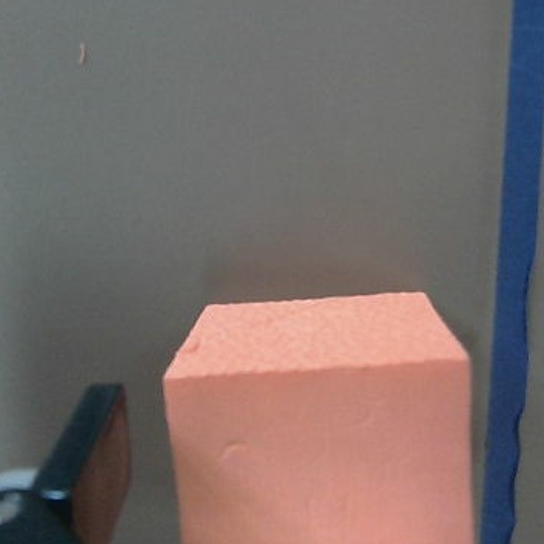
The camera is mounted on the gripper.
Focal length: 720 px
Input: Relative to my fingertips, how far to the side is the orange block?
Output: 0.5 cm left
